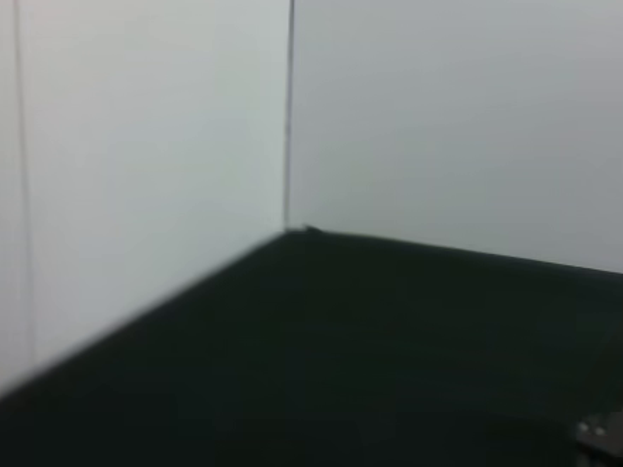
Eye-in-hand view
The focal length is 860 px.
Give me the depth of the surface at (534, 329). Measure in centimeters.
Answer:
about 71.3 cm
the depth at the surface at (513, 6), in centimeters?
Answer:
about 78.4 cm
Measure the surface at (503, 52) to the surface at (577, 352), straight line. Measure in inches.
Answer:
about 11.3 in
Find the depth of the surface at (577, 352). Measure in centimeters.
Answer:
about 67.6 cm
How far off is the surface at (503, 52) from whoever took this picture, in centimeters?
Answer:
about 79.6 cm
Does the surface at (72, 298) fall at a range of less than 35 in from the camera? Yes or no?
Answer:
yes
